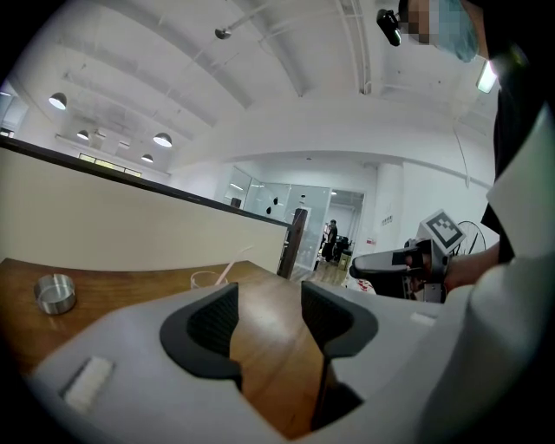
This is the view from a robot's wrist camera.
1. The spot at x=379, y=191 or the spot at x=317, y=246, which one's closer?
the spot at x=379, y=191
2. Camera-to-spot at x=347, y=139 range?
1.57 m
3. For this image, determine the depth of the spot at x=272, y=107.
2.43 m
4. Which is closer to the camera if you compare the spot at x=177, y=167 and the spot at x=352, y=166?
the spot at x=352, y=166
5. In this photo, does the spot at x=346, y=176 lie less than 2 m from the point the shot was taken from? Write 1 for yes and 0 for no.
0
